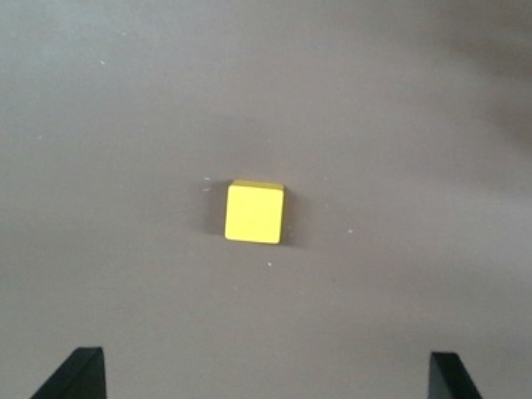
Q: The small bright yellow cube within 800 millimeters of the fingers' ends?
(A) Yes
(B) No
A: (A) Yes
